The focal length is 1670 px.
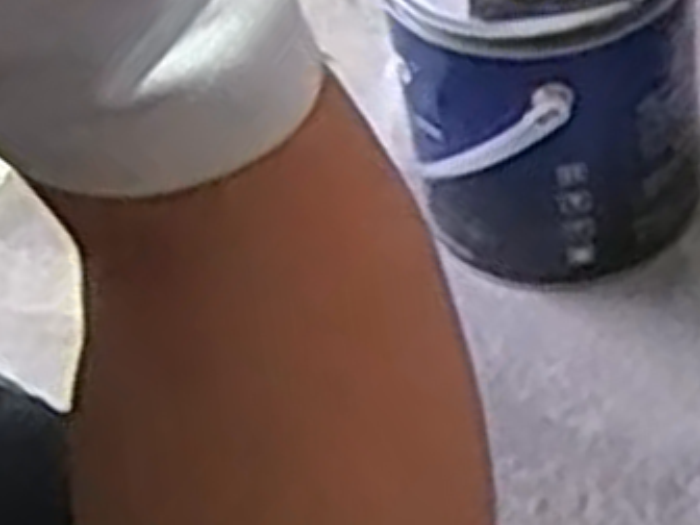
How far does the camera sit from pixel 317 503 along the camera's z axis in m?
0.344

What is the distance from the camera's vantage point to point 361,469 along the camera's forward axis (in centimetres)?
34.6

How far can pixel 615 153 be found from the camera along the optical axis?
789 mm

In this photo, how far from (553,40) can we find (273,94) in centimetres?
39.2

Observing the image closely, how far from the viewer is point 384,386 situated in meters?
0.353

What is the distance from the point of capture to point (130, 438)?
366 millimetres

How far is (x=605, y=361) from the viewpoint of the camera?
0.806 m

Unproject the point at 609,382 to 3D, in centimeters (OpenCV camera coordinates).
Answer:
(12.4, 5.8, 79.7)

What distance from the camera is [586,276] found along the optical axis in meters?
0.840

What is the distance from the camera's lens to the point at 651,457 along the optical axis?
76.1 centimetres

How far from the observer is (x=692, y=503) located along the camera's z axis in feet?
2.426

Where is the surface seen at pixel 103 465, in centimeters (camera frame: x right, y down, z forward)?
(-5.2, 4.4, 37.2)

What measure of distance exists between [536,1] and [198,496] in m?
0.442

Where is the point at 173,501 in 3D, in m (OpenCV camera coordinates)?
(-0.035, 0.049, 0.354)
